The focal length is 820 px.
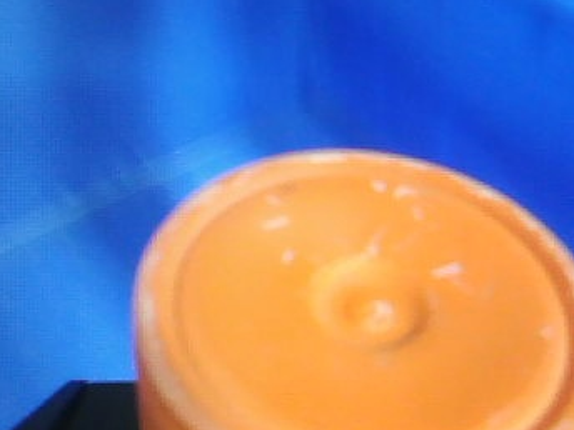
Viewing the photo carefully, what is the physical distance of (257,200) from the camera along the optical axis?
0.301 ft

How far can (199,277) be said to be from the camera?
0.084 m

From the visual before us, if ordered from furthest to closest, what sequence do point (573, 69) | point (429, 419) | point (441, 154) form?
point (441, 154) > point (573, 69) > point (429, 419)

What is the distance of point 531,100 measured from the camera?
33.7cm

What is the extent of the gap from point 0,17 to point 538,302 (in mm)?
359

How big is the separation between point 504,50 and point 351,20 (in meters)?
0.121

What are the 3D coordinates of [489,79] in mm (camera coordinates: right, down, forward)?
(88, -60, 355)

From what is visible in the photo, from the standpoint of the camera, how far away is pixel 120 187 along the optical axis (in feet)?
1.541

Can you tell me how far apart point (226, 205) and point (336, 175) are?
13 millimetres

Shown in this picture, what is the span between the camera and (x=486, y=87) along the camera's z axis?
360 mm

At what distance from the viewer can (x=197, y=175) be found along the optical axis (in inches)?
18.74

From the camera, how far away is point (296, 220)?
90mm

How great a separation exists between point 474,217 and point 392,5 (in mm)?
322

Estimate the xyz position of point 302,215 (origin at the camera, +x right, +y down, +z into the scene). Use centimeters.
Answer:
(0.2, 0.0, 9.0)

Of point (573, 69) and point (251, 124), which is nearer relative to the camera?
point (573, 69)

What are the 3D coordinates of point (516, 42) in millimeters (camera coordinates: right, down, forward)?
(93, -71, 331)

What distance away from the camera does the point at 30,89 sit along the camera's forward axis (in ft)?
1.357

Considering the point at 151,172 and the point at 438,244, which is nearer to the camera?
the point at 438,244

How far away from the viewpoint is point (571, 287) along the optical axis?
85mm

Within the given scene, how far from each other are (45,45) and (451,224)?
35.5 centimetres

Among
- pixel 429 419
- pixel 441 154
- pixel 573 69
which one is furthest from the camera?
pixel 441 154

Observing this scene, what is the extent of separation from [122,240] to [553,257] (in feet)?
1.229

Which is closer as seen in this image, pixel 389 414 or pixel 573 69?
pixel 389 414
